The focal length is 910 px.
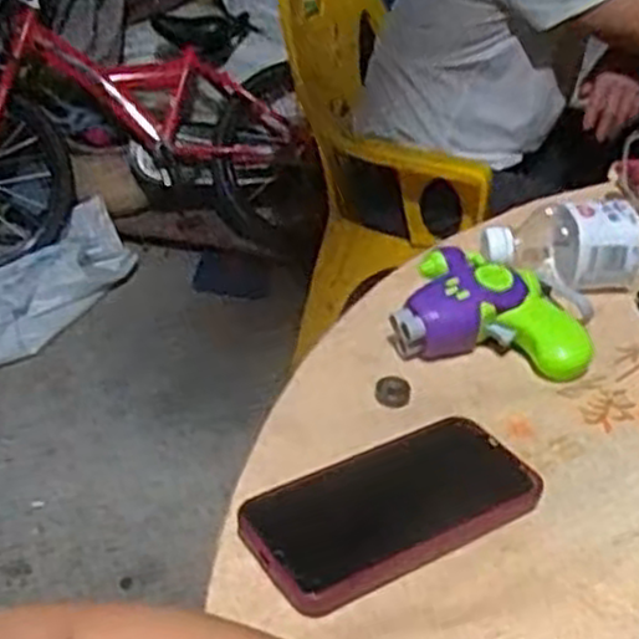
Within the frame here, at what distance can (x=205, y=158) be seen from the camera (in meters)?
2.02

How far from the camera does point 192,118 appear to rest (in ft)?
6.67

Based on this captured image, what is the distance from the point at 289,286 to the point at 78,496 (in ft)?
2.59

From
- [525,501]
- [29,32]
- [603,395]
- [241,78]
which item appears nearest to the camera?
[525,501]

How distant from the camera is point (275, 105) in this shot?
6.656 ft

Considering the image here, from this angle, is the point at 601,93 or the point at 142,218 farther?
the point at 142,218

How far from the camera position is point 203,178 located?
6.561 feet

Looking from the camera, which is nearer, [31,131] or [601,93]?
[601,93]

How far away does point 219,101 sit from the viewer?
201.9cm

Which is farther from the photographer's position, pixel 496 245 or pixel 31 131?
pixel 31 131

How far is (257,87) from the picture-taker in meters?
2.02

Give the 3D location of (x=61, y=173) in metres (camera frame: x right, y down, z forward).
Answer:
(-0.553, -0.313, 1.933)

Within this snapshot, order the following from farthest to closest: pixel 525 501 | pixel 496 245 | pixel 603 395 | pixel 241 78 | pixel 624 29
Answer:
pixel 241 78 → pixel 624 29 → pixel 496 245 → pixel 603 395 → pixel 525 501

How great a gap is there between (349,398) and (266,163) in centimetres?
153.9

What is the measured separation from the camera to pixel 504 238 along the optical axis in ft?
2.21

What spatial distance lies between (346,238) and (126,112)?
2.113 ft

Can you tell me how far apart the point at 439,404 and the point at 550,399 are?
0.243 feet

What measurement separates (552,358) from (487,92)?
95.2 centimetres

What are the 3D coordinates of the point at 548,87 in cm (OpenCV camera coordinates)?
(37.3, -37.7, 148.4)

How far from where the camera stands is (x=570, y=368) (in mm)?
595

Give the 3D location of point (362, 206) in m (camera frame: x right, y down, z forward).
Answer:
(0.072, -0.190, 1.536)

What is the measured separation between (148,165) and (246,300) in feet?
1.20

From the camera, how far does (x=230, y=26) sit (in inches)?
77.88
